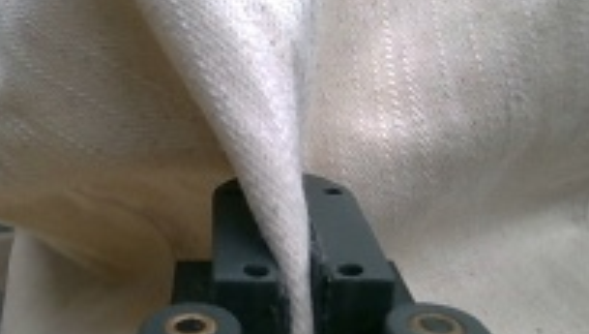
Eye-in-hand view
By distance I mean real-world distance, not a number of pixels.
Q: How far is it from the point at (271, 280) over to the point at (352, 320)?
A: 12 millimetres
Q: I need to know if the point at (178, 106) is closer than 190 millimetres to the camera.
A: yes
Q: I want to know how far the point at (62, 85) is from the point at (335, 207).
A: 50 millimetres
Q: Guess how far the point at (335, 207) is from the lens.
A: 100 millimetres
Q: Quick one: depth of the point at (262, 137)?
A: 90 millimetres
